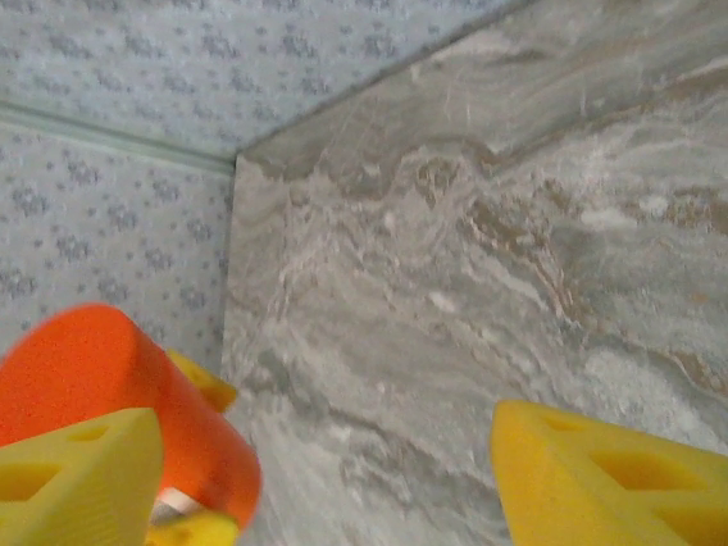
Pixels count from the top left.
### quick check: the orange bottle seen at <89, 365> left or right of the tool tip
left

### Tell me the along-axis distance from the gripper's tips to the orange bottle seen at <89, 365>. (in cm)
4.8

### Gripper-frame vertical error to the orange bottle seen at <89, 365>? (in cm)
down: 2.5

